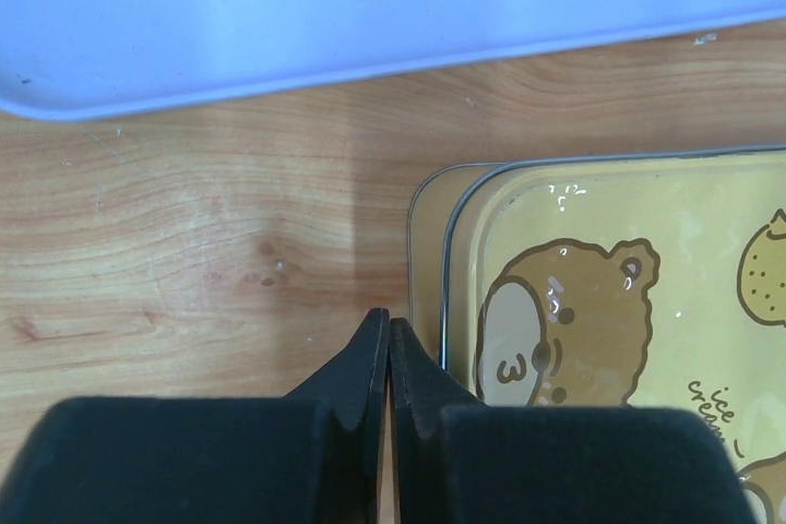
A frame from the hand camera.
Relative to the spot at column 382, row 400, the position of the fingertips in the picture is higher.
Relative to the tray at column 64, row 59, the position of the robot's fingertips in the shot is lower.
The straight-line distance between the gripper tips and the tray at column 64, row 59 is 12.1 cm.
